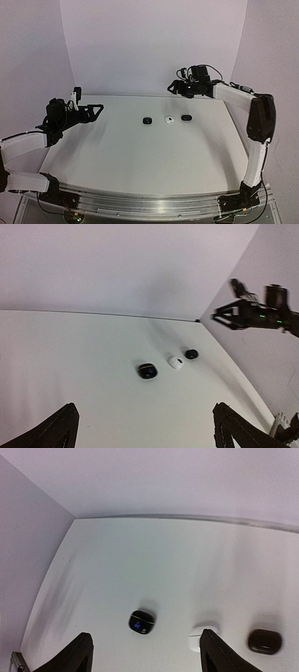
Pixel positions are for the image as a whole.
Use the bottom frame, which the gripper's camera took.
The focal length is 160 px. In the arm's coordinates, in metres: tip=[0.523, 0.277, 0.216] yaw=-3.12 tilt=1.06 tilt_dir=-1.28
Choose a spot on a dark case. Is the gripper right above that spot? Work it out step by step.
Dark case: at (265, 641)
Going straight down, the gripper lands at: (197, 641)
Error right in the picture ≈ 0.120 m
Error up in the picture ≈ -0.025 m
Picture right, in the arm's axes = (cos(yaw), sin(yaw)) = (cos(-3.12), sin(-3.12)) = (-1.000, -0.022)
Picture up, in the arm's axes = (-sin(yaw), cos(yaw)) = (0.022, -1.000)
Move = error right × picture right + error up × picture up = 0.120 × (-1.000, -0.022) + (-0.025) × (0.022, -1.000) = (-0.121, 0.022) m
New position = tip + move = (0.523, 0.277) + (-0.121, 0.022) = (0.402, 0.299) m
Distance to move = √((-0.121)² + 0.022²) = 0.123 m
Lined up (within 0.02 m)? 0.123 ≥ 0.02, so no
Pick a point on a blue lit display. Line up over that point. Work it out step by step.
Blue lit display: at (137, 625)
Going straight down, the gripper lands at: (197, 641)
Error right in the picture ≈ -0.117 m
Error up in the picture ≈ 0.042 m
Picture right, in the arm's axes = (cos(yaw), sin(yaw)) = (cos(-3.12), sin(-3.12)) = (-1.000, -0.022)
Picture up, in the arm's axes = (-sin(yaw), cos(yaw)) = (0.022, -1.000)
Move = error right × picture right + error up × picture up = -0.117 × (-1.000, -0.022) + 0.042 × (0.022, -1.000) = (0.118, -0.039) m
New position = tip + move = (0.523, 0.277) + (0.118, -0.039) = (0.641, 0.238) m
Distance to move = √(0.118² + (-0.039)²) = 0.124 m
Lined up before the move (within 0.02 m)? 0.124 ≥ 0.02, so no
